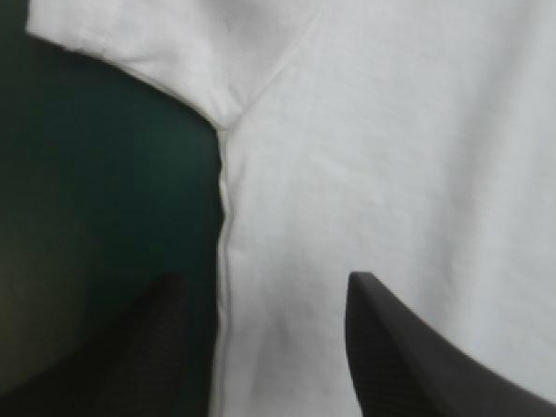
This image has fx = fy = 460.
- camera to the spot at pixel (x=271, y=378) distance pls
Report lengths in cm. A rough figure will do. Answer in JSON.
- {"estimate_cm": 15}
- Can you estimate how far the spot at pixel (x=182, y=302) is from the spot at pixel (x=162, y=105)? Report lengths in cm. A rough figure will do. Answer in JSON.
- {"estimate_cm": 6}
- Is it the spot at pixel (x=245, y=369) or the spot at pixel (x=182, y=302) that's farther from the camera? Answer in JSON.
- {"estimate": "spot at pixel (x=245, y=369)"}
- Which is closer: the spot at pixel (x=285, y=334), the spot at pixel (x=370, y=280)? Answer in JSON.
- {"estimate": "spot at pixel (x=370, y=280)"}
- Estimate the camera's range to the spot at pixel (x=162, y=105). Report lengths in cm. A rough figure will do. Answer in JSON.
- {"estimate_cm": 14}
